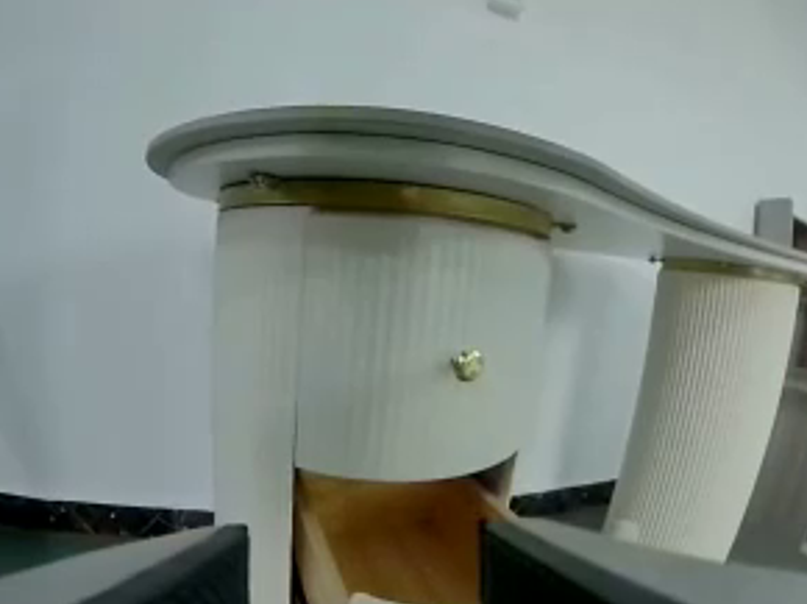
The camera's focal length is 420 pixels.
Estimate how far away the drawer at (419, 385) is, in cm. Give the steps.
Physical span ≈ 21.4 cm
Edges: (415, 478), (429, 217)
Apparent span = √((429 - 415)² + (478 - 217)²) = 261 px
Distance = focal length · physical span / apparent span = 420 · 21.4 / 261 = 34.4 cm
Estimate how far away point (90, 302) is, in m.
0.74
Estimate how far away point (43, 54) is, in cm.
64.1
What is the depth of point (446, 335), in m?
0.33
